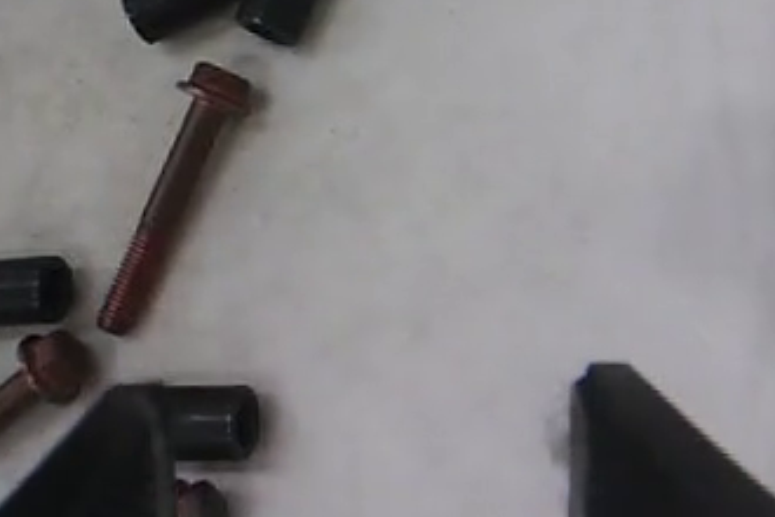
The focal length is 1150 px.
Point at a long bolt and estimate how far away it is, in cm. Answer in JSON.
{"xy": [170, 193], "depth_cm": 29.7}
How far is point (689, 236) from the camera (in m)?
0.263
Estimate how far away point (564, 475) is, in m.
0.258
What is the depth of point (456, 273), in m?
0.277
